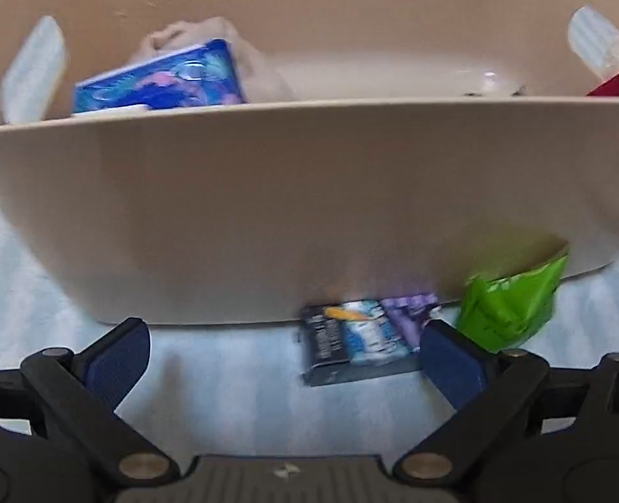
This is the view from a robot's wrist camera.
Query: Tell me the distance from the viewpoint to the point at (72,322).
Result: 18.2 cm
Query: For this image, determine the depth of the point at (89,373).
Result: 10.0 cm
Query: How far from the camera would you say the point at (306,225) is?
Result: 12.9 cm
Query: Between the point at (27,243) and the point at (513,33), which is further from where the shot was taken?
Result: the point at (513,33)
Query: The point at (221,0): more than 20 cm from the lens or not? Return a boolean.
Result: true
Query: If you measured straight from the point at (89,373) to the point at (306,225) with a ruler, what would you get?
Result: 6.7 cm
